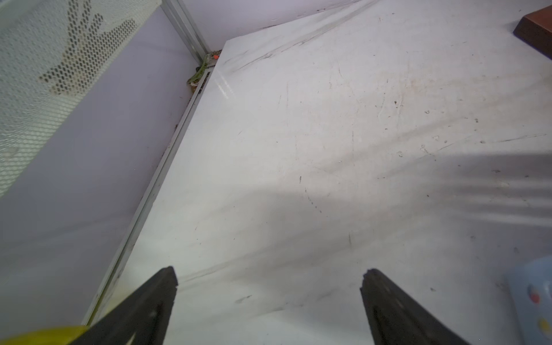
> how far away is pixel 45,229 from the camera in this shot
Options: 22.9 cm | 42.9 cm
22.9 cm
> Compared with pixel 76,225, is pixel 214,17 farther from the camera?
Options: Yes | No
Yes
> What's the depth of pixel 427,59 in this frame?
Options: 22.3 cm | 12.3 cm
22.3 cm
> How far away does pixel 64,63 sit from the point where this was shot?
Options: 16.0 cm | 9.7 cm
16.0 cm
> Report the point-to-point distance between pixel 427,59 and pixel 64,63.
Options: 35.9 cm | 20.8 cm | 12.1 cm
35.9 cm
